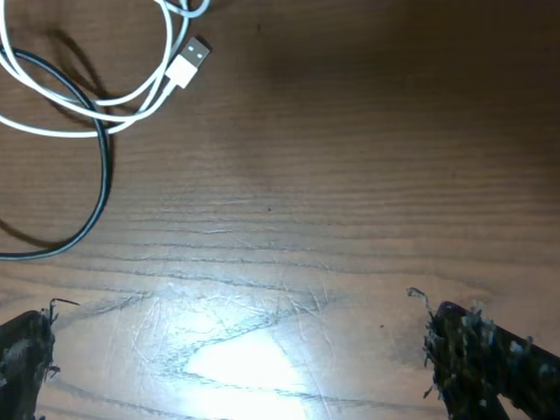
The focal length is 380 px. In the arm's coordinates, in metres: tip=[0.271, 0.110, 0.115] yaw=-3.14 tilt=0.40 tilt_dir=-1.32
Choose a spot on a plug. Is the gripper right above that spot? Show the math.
Plug: pixel (181, 71)
Going straight down, the gripper lands at: (254, 260)
Error right in the image ≈ -0.042 m
Error up in the image ≈ 0.107 m
Image right, in the arm's axes = (cos(yaw), sin(yaw)) = (cos(-3.14), sin(-3.14)) = (-1.000, -0.002)
Image up, in the arm's axes = (-sin(yaw), cos(yaw)) = (0.002, -1.000)
Move = error right × image right + error up × image up = -0.042 × (-1.000, -0.002) + 0.107 × (0.002, -1.000) = (0.042, -0.107) m
Target = tip + move = (0.271, 0.110) + (0.042, -0.107) = (0.313, 0.003) m
Length of the move = √(0.042² + (-0.107)²) = 0.115 m
Lined up (within 0.02 m)? 0.115 ≥ 0.02, so no
